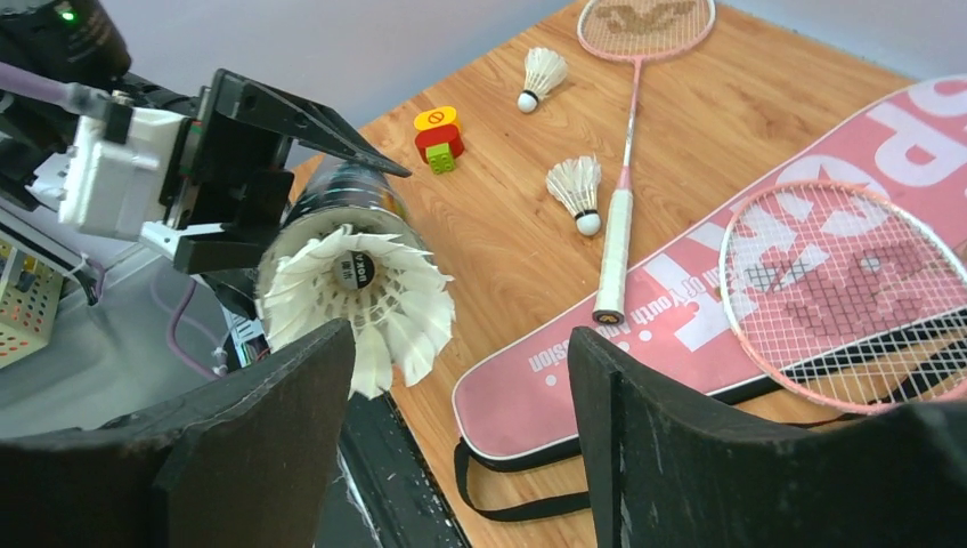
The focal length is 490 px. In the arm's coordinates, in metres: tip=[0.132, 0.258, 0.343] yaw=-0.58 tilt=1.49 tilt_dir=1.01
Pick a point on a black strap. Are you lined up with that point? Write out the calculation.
Black strap: at (552, 507)
Spot straight below the gripper: (563, 509)
Offset right in the image: about -0.010 m
Offset up in the image: about 0.002 m
Image right, in the arm's axes = (cos(yaw), sin(yaw)) = (cos(-0.58), sin(-0.58)) = (0.836, -0.548)
Image up, in the arm's axes = (-sin(yaw), cos(yaw)) = (0.548, 0.836)
Move = offset right * image right + offset up * image up = -0.010 * (0.836, -0.548) + 0.002 * (0.548, 0.836) = (-0.007, 0.007) m
Goal = tip + move = (0.132, 0.258) + (-0.007, 0.007) = (0.125, 0.265) m
Length of the move = sqrt((-0.007)^2 + 0.007^2) = 0.010 m
Lined up (within 0.02 m)? 0.010 < 0.02, so yes
